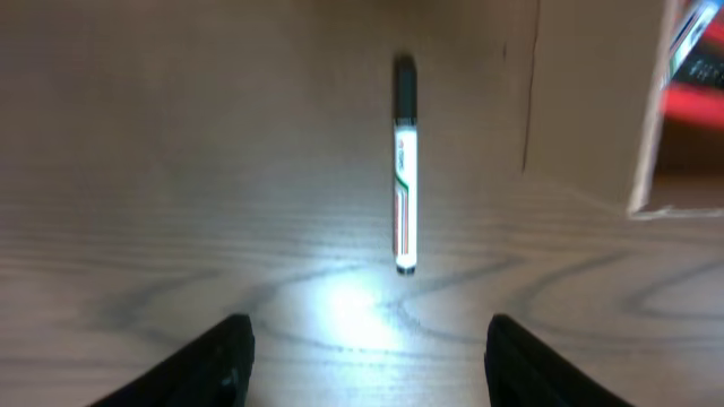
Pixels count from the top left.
Along the gripper's pointing direction, the marker at column 405, row 72 lies ahead of the fingertips by seventeen centimetres.
To be aimed dead at the marker at column 405, row 72, I should move in my camera view up.
Relative to the gripper, the marker at column 405, row 72 is on the right.
